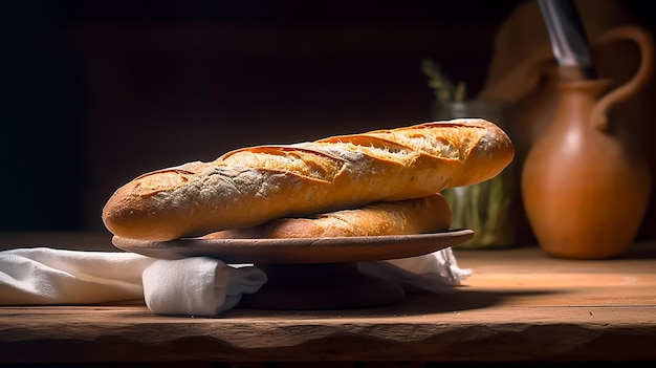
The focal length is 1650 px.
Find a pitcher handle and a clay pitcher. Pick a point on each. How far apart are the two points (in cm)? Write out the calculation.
Pitcher handle: pixel (633, 82), depth ~ 180.0 cm
Clay pitcher: pixel (590, 167), depth ~ 178.6 cm
Gap across the image ~ 10.5 cm
Depth gap = 180.0 - 178.6 = 1.4 cm
Straight-line distance = sqrt(gap across the image**2 + depth gap**2) = sqrt(10.5**2 + 1.4**2) = 10.6 cm
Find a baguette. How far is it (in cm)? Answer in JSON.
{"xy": [306, 178], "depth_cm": 139.5}
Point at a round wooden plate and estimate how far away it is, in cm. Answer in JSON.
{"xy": [298, 247], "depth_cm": 134.6}
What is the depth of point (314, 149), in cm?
142.4
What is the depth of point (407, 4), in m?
2.083
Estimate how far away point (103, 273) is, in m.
1.465
